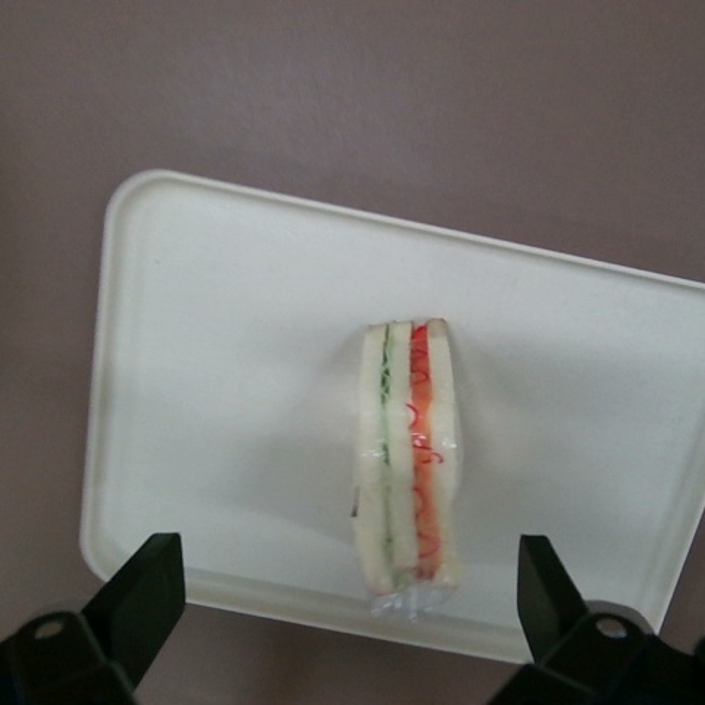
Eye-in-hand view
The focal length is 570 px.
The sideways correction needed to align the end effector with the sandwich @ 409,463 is 1.8 centimetres right.
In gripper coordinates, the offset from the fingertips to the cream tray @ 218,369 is 9.5 centimetres left, 1.7 centimetres up and 18.5 centimetres forward.
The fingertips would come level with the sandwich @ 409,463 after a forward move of 10.9 centimetres.
